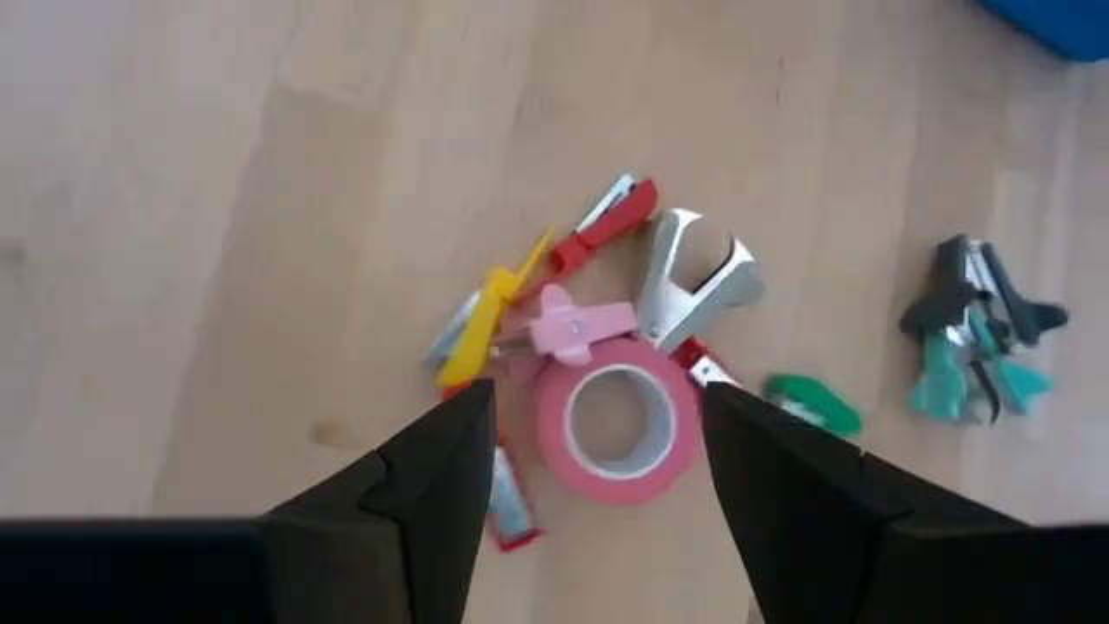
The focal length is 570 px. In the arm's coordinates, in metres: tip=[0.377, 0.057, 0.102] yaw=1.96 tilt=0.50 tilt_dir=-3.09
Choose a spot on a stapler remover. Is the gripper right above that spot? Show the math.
Stapler remover: pixel (676, 305)
Going straight down, the gripper lands at: (533, 391)
Gap right in the image ≈ 0.057 m
Gap up in the image ≈ 0.033 m
Image right, in the arm's axes = (cos(yaw), sin(yaw)) = (cos(1.96), sin(1.96)) = (-0.379, 0.925)
Image up, in the arm's axes = (-sin(yaw), cos(yaw)) = (-0.925, -0.379)
Move = gap right · image right + gap up · image up = 0.057 · (-0.379, 0.925) + 0.033 · (-0.925, -0.379) = (-0.052, 0.040) m
Target = tip + move = (0.377, 0.057) + (-0.052, 0.040) = (0.325, 0.097) m
Length of the move = √((-0.052)² + 0.040²) = 0.066 m
Lined up (within 0.02 m)? 0.066 ≥ 0.02, so no
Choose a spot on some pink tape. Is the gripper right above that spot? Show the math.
Pink tape: pixel (605, 430)
Going straight down, the gripper lands at: (533, 391)
Gap right in the image ≈ 0.032 m
Gap up in the image ≈ -0.016 m
Image right, in the arm's axes = (cos(yaw), sin(yaw)) = (cos(1.96), sin(1.96)) = (-0.379, 0.925)
Image up, in the arm's axes = (-sin(yaw), cos(yaw)) = (-0.925, -0.379)
Move = gap right · image right + gap up · image up = 0.032 · (-0.379, 0.925) + (-0.016) · (-0.925, -0.379) = (0.003, 0.036) m
Target = tip + move = (0.377, 0.057) + (0.003, 0.036) = (0.380, 0.093) m
Length of the move = √(0.003² + 0.036²) = 0.036 m
Lined up (within 0.02 m)? 0.036 ≥ 0.02, so no
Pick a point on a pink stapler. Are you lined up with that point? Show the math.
Pink stapler: pixel (572, 330)
Going straight down, the gripper lands at: (533, 391)
Gap right in the image ≈ 0.011 m
Gap up in the image ≈ 0.021 m
Image right, in the arm's axes = (cos(yaw), sin(yaw)) = (cos(1.96), sin(1.96)) = (-0.379, 0.925)
Image up, in the arm's axes = (-sin(yaw), cos(yaw)) = (-0.925, -0.379)
Move = gap right · image right + gap up · image up = 0.011 · (-0.379, 0.925) + 0.021 · (-0.925, -0.379) = (-0.024, 0.002) m
Target = tip + move = (0.377, 0.057) + (-0.024, 0.002) = (0.353, 0.059) m
Length of the move = √((-0.024)² + 0.002²) = 0.024 m
Lined up (within 0.02 m)? 0.024 ≥ 0.02, so no
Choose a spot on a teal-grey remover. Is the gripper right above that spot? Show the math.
Teal-grey remover: pixel (976, 326)
Going straight down, the gripper lands at: (533, 391)
Gap right in the image ≈ 0.196 m
Gap up in the image ≈ 0.028 m
Image right, in the arm's axes = (cos(yaw), sin(yaw)) = (cos(1.96), sin(1.96)) = (-0.379, 0.925)
Image up, in the arm's axes = (-sin(yaw), cos(yaw)) = (-0.925, -0.379)
Move = gap right · image right + gap up · image up = 0.196 · (-0.379, 0.925) + 0.028 · (-0.925, -0.379) = (-0.100, 0.171) m
Target = tip + move = (0.377, 0.057) + (-0.100, 0.171) = (0.277, 0.228) m
Length of the move = √((-0.100)² + 0.171²) = 0.198 m
Lined up (within 0.02 m)? 0.198 ≥ 0.02, so no
